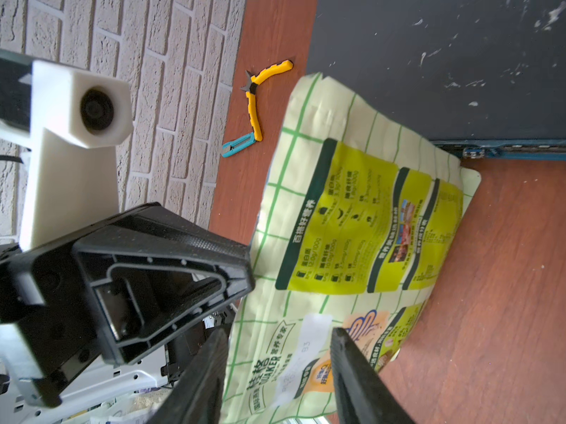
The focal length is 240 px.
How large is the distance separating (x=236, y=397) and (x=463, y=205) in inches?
9.45

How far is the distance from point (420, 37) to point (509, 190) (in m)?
0.16

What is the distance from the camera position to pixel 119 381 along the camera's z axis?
0.35 m

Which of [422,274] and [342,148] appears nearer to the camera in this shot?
[342,148]

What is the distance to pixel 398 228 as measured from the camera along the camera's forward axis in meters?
0.16

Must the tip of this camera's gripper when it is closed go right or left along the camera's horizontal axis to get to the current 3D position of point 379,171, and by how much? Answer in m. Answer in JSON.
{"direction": "right", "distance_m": 0.050}

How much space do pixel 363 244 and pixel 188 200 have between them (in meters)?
0.64

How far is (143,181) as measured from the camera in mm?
608

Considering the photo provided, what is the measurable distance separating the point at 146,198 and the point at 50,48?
13.01 inches

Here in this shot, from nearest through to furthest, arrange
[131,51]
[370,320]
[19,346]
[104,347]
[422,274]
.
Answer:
[19,346]
[104,347]
[370,320]
[422,274]
[131,51]

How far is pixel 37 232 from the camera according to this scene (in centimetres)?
10.8

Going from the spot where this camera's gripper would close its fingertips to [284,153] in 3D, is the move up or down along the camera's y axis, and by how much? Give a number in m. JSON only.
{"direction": "up", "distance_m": 0.074}

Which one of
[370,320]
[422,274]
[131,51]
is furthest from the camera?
[131,51]

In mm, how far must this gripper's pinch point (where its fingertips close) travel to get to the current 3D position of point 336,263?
51

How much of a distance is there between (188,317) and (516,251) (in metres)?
0.26

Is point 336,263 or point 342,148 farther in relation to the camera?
point 336,263

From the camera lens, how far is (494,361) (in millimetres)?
206

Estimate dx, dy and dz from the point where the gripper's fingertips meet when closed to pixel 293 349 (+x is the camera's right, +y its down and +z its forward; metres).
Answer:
(0.002, 0.023, 0.041)

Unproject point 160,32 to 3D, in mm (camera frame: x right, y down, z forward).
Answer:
(-294, -402, 560)

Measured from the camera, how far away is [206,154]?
0.69 meters

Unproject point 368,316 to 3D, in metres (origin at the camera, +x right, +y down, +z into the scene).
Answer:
(0.059, 0.068, 0.167)

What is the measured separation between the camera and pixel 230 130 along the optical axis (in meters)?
0.62

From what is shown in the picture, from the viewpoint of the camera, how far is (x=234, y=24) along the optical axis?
2.161 feet

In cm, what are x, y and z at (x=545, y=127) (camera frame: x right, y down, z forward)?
(18.0, -5.4, 16.4)

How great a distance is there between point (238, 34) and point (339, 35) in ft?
1.60

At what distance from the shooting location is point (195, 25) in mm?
603
